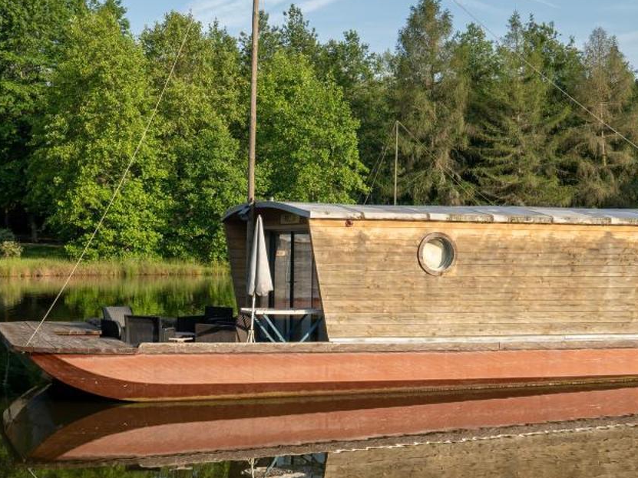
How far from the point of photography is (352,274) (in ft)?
48.5

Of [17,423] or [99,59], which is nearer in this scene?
[17,423]

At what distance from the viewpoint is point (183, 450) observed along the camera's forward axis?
11.6 meters

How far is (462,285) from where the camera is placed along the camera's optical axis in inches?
616

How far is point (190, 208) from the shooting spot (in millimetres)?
43946

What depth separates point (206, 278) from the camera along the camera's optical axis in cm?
4006

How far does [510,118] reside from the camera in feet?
178

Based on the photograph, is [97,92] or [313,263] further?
[97,92]

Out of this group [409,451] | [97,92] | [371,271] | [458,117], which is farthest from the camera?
[458,117]

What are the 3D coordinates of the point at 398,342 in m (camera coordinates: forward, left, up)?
(14.98, -1.18, -1.58)

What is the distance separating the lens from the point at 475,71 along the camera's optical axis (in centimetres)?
5947

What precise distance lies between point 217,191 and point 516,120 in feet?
63.5

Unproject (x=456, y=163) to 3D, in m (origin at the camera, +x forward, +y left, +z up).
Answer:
(54.71, -7.48, 4.22)

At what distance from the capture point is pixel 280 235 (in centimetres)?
1659

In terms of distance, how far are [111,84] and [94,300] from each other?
15.3 metres

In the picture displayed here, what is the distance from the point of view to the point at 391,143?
5292 cm

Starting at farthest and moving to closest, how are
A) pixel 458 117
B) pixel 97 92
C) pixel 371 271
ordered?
pixel 458 117
pixel 97 92
pixel 371 271

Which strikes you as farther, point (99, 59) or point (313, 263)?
point (99, 59)

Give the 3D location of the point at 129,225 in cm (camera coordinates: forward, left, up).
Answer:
(4141, 830, 61)

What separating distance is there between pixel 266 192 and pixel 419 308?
98.7 feet

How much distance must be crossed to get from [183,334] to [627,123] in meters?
45.6

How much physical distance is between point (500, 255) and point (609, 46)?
45.5 meters

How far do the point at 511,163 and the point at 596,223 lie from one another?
125 ft
